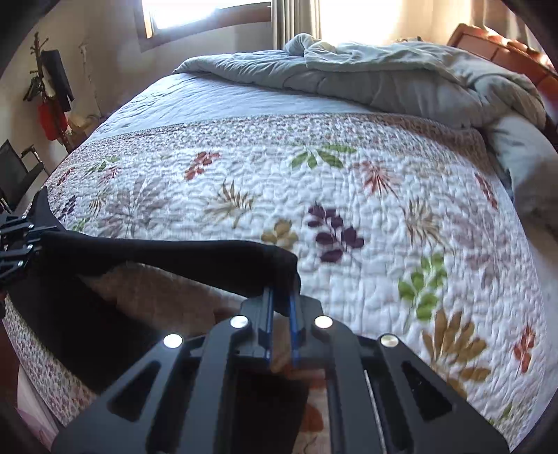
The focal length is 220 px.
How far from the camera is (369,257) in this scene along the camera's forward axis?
0.220 m

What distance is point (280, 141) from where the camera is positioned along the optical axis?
0.393m

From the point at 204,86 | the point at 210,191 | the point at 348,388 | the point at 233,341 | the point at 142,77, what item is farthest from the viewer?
the point at 142,77

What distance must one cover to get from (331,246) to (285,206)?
3.26 inches

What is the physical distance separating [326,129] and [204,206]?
0.968 feet

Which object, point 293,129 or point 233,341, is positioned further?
point 293,129

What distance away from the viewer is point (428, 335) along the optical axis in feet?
0.502

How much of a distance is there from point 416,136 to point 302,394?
508 millimetres

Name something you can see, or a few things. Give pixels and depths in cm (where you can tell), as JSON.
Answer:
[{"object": "chair", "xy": [17, 171]}, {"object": "rumpled grey duvet", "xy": [383, 77], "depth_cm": 40.6}, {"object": "coat rack", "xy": [52, 91]}]

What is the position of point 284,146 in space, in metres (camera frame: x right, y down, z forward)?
(0.006, -0.154, 0.379)

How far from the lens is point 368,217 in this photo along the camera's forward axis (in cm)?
25.5

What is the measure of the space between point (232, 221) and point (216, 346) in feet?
0.685

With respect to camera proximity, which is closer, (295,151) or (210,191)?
(210,191)

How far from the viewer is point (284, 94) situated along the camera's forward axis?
620mm

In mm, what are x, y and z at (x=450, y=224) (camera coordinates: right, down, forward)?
(242, -7, 234)

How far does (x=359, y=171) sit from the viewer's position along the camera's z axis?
12.36 inches

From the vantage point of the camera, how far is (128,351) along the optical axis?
0.524ft

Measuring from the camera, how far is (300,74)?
1.902 ft
